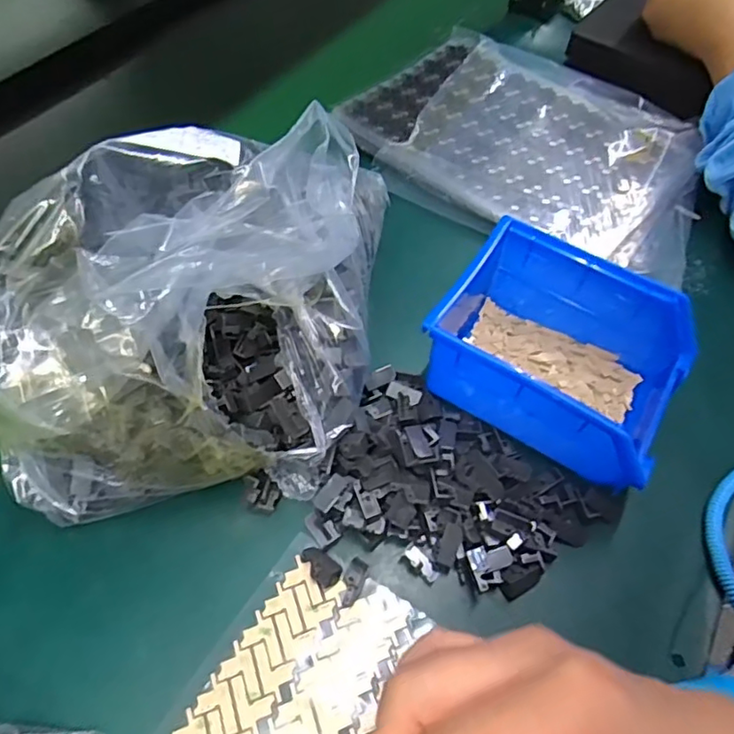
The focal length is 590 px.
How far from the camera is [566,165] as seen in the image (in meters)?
0.48

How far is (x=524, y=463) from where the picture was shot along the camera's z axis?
13.42 inches

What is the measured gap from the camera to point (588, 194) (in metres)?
0.46

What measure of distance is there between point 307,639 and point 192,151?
0.25 m

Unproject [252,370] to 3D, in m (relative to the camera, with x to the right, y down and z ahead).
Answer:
(-0.066, 0.002, 0.342)

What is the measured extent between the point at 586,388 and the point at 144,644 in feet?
0.95

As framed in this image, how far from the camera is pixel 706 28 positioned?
0.47m

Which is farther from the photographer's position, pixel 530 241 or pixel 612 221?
pixel 612 221

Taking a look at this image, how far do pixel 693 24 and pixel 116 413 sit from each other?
53.1 centimetres

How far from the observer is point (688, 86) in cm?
51.1

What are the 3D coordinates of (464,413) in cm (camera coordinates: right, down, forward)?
(6.0, 2.9, 36.4)

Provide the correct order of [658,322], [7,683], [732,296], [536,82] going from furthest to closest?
[536,82], [732,296], [658,322], [7,683]

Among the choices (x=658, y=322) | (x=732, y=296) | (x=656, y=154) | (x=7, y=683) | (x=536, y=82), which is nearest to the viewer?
(x=7, y=683)

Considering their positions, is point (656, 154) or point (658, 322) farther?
point (656, 154)

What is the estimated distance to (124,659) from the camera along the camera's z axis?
0.925ft

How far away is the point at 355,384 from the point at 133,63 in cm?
49.5

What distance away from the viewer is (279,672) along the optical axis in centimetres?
28.1

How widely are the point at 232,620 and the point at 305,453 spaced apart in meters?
0.09

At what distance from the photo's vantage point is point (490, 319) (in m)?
0.41

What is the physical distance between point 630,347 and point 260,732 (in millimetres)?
302

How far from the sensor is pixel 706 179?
461 millimetres

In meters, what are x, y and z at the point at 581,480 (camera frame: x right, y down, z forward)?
(0.124, 0.066, 0.342)
